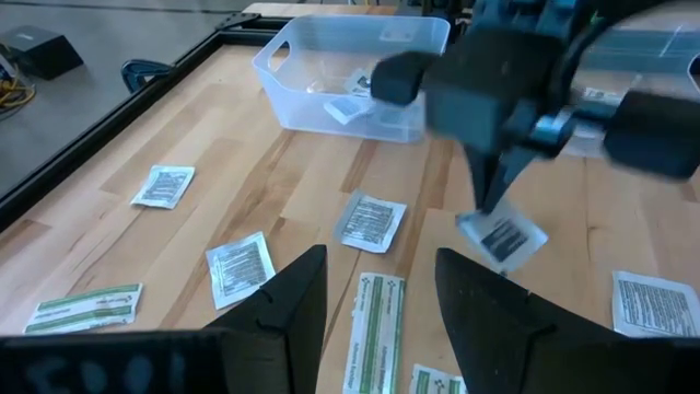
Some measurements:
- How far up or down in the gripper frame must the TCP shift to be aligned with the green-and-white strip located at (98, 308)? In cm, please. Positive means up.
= -12.5
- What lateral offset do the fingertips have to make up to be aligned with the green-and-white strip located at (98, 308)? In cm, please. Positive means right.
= -21.8
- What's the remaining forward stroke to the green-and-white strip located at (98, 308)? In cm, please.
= 14.1
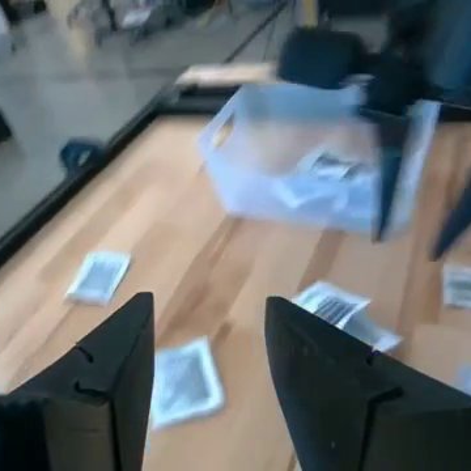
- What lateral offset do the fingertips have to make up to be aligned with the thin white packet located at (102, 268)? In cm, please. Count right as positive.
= -8.4
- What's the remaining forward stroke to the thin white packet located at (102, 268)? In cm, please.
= 29.3
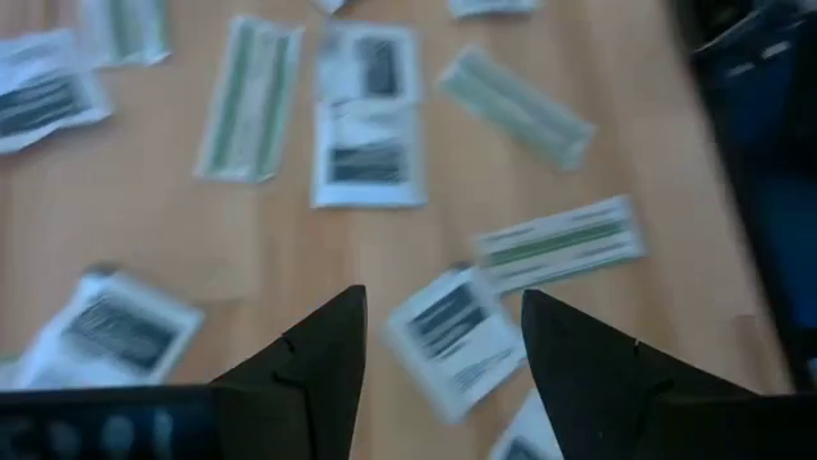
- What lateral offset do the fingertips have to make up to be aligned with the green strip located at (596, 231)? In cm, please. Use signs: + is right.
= +9.1
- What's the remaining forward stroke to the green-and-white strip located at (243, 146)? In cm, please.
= 10.3
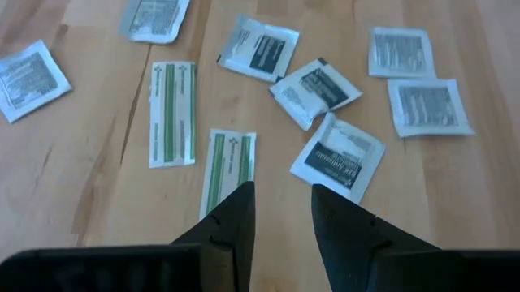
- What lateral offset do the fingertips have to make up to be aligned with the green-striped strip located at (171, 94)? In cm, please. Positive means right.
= -8.3
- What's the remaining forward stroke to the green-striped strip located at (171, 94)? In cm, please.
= 11.3
